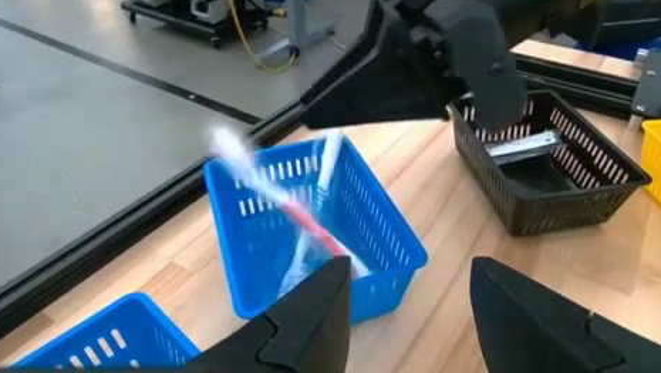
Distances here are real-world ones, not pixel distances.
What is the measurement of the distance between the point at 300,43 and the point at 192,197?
8.952 ft

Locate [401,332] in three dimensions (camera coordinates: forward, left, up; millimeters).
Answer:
(294, -47, -95)

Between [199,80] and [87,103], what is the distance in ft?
1.897

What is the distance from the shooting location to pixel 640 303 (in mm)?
299

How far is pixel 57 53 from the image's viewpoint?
3046 mm

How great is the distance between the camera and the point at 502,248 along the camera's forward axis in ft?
1.143

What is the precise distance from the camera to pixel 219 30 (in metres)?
3.021

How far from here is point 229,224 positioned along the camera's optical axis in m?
0.312

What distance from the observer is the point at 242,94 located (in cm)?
254.3

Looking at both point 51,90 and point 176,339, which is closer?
point 176,339

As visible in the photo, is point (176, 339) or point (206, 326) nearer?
point (176, 339)

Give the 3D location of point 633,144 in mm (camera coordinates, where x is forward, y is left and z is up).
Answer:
(453, -316, 44)

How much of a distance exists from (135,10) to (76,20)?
514mm

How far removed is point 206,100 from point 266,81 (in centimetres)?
35.9

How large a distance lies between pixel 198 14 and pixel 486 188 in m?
2.971

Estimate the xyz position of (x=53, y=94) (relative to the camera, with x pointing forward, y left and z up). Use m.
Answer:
(2.590, 1.467, 0.486)

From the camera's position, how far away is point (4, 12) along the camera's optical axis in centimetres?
364.7

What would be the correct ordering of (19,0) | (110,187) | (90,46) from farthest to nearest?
(19,0) > (90,46) > (110,187)

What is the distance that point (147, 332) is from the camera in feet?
0.846

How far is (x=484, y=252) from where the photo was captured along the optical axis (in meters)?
0.345

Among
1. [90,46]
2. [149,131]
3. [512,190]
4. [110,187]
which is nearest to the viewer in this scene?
[512,190]

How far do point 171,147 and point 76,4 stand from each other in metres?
2.375

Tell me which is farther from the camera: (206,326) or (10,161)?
(10,161)
